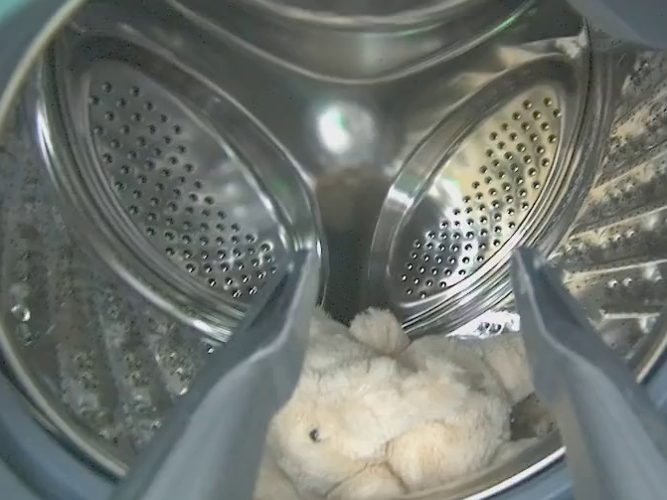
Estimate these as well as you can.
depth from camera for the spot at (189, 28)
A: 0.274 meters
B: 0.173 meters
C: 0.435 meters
C
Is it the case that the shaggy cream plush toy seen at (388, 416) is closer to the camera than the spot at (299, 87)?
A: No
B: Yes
B
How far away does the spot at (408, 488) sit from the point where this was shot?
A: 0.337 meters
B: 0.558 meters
A
